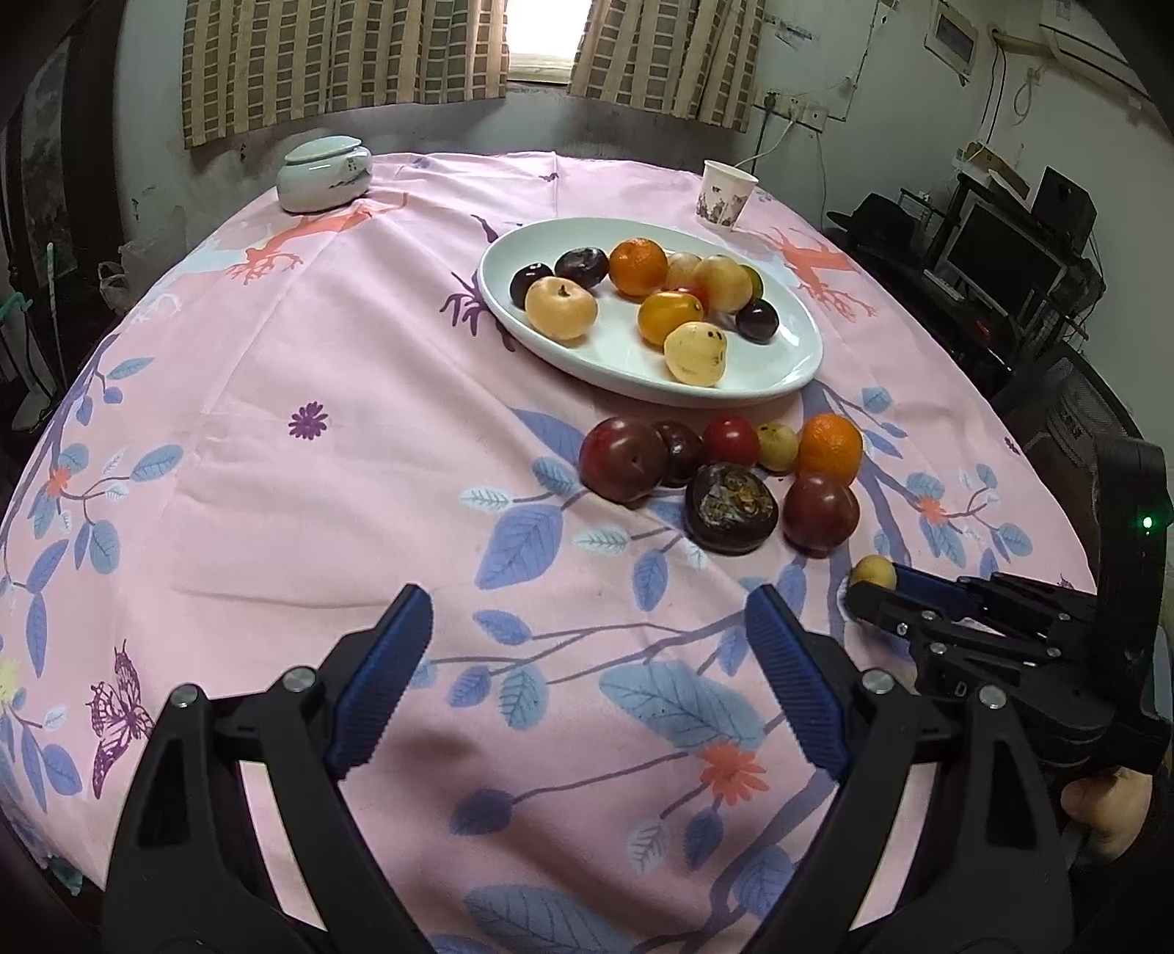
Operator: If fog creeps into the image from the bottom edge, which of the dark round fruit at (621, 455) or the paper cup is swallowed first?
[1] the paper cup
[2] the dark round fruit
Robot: [2]
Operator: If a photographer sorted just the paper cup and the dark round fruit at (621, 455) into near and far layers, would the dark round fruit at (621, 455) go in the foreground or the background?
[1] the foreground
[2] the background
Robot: [1]
